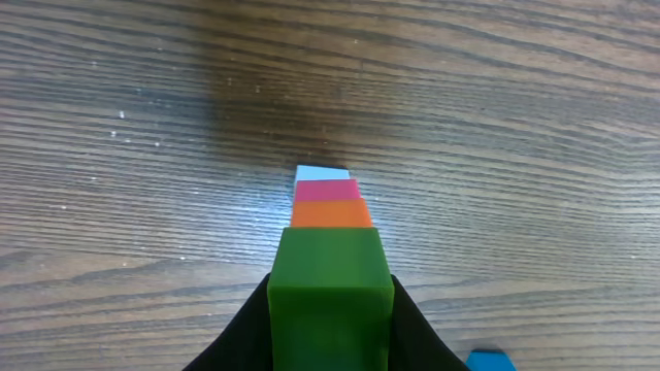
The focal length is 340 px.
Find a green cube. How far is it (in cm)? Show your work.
Position in the image: (331, 288)
Edges: (268, 299), (392, 299)
Size in pixels = 392 - 268 = 124 px
Physical size: about 2.7 cm
Distance = focal length * physical size / size in pixels = 340 * 2.7 / 124 = 7.4 cm
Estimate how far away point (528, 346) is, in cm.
22.0
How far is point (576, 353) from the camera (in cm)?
22.4
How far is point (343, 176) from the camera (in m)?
0.17
